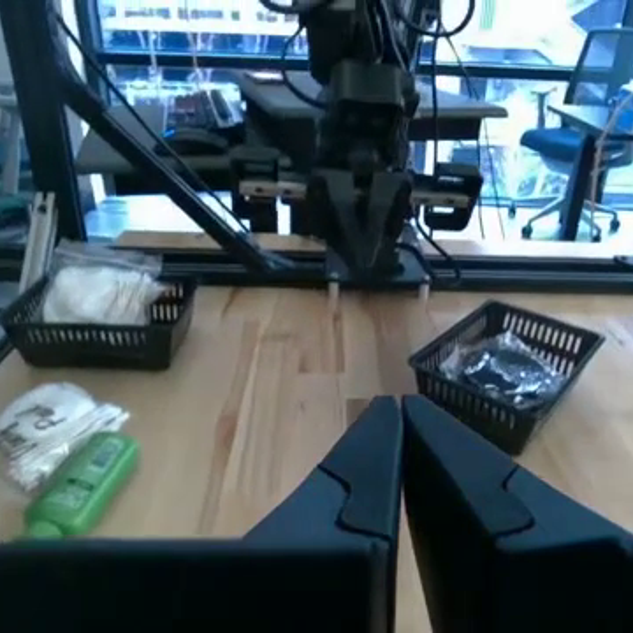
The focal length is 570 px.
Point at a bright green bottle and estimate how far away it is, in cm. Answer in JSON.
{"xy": [65, 510], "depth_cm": 34.1}
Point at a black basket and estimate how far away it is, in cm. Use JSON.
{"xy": [565, 343], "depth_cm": 51.9}
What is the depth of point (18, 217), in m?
2.898
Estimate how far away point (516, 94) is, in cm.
337.4
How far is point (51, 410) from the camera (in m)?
0.417
